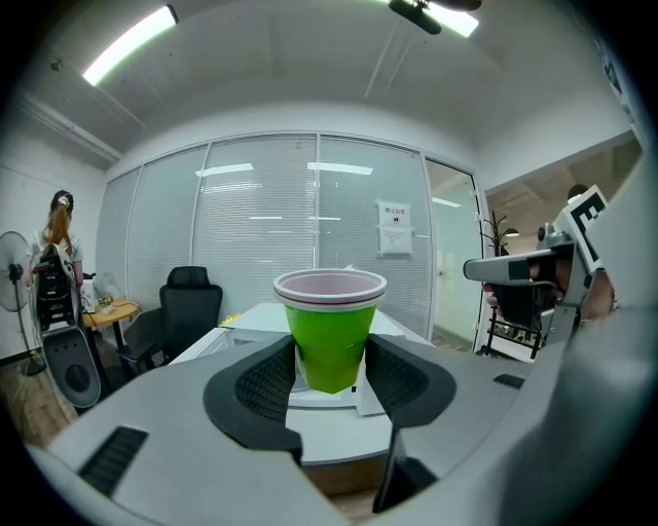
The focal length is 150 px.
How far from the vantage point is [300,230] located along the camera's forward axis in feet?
4.077

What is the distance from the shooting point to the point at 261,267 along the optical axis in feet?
3.945

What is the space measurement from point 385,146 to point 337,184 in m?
0.728

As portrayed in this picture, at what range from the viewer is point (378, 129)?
4.470 feet

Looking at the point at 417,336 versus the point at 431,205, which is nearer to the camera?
the point at 417,336

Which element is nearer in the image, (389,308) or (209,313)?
(209,313)

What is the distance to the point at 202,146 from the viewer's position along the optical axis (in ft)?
3.751

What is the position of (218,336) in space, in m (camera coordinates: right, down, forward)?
(-0.258, 0.180, 0.298)

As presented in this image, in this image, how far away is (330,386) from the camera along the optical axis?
0.279 feet

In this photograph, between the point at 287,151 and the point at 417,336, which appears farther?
the point at 287,151

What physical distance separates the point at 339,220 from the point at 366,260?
40.6 centimetres

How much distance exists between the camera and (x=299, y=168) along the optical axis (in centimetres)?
125.6

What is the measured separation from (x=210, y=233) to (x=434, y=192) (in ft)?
7.447

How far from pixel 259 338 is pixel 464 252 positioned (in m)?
2.097

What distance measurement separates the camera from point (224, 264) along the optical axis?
1.168m

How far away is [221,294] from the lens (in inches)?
43.86

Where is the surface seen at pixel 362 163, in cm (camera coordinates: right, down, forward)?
(31.9, -91.4, 131.5)

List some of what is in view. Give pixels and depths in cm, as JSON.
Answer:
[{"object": "green cup", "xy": [330, 345], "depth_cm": 7.7}]
